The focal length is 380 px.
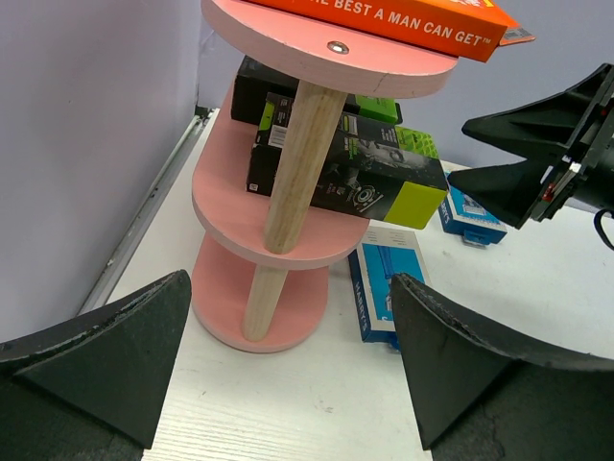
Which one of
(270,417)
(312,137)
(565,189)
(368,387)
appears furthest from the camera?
(368,387)

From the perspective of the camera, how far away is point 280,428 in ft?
1.337

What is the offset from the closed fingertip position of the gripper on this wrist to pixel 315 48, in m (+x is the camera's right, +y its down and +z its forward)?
(0.010, -0.116, 0.051)

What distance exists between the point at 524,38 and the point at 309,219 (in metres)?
0.210

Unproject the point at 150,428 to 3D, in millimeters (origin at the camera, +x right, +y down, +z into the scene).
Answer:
(-46, 57, 110)

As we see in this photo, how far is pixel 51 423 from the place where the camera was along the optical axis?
0.067 m

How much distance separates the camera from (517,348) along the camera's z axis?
2.97 inches

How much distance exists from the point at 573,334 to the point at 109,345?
71.6 cm

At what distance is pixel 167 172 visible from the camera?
2.204ft

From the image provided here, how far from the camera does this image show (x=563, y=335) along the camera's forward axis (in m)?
0.596

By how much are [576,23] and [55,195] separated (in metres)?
0.792

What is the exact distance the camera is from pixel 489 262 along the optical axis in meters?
0.672

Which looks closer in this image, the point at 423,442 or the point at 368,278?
the point at 423,442

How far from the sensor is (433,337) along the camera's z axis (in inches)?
4.03

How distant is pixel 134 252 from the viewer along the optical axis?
1.700 ft

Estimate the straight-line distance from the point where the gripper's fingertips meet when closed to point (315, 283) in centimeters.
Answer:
37.2

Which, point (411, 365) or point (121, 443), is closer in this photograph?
point (121, 443)

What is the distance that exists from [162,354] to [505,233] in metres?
0.710

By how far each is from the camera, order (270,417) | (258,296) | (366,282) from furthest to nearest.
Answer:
(366,282), (270,417), (258,296)

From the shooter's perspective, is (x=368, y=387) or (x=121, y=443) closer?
(x=121, y=443)

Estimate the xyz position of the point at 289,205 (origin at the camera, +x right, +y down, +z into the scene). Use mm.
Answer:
(-11, -22, 275)

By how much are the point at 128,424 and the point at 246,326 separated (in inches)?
13.02

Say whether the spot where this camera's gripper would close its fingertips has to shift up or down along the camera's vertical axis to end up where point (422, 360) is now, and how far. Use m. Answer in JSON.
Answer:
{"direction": "down", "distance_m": 0.020}

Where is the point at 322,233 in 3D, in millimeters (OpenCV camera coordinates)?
(16, -1, 344)

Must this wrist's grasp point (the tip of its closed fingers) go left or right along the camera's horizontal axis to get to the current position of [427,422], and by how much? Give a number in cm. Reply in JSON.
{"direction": "right", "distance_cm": 4.0}

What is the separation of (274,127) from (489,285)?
0.482 metres

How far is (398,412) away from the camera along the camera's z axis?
1.475ft
